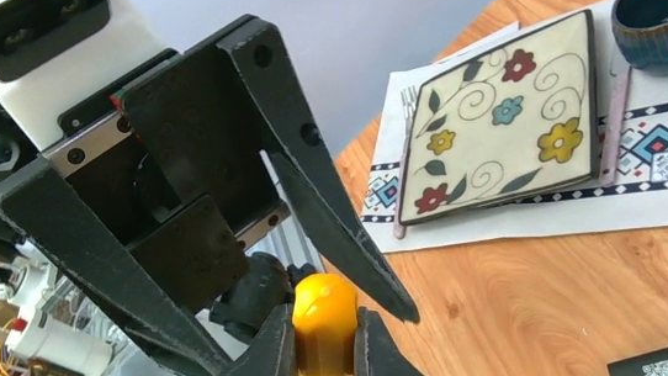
> What's the horizontal offset of the screwdriver from the tool tip in this view? Tell me briefly.
Estimate: 7 millimeters to the right.
